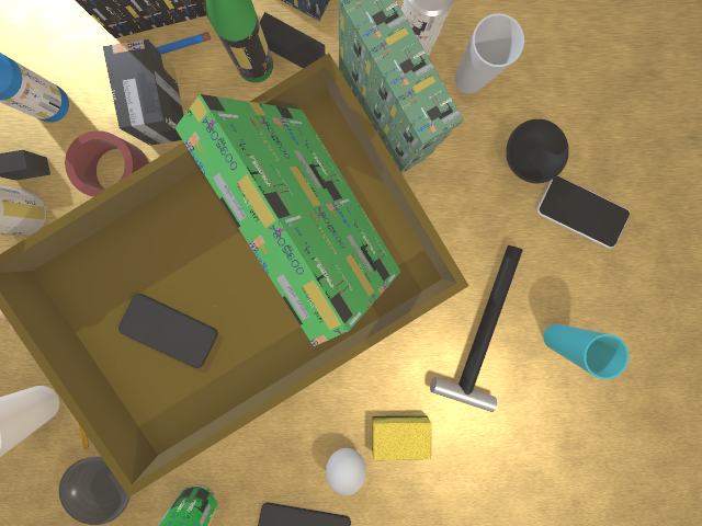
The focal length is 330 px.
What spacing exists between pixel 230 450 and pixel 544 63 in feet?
2.81

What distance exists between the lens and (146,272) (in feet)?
1.83

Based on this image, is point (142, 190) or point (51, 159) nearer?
point (142, 190)

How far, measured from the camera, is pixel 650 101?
57.9 cm

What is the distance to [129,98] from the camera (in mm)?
474

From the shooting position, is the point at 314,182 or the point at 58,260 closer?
the point at 314,182

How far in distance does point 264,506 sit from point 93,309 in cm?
44.3

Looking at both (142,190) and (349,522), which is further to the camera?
(349,522)

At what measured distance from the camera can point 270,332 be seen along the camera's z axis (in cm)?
56.9

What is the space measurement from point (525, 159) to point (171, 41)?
2.044ft

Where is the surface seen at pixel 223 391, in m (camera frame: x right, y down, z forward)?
(-0.218, 0.220, 0.570)

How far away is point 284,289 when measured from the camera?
1.284 ft

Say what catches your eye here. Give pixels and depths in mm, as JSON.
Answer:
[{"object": "cup", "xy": [599, 354], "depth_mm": 522}, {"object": "ball", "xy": [346, 471], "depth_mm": 523}, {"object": "phone", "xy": [582, 212], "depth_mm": 574}, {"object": "marker", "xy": [183, 43], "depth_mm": 539}]

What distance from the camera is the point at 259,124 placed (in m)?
0.42

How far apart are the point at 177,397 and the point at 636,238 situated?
84.3 centimetres

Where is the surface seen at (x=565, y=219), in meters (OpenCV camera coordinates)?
(0.368, -0.074, 0.574)

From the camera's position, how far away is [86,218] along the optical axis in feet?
1.62

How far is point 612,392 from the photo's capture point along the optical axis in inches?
23.50
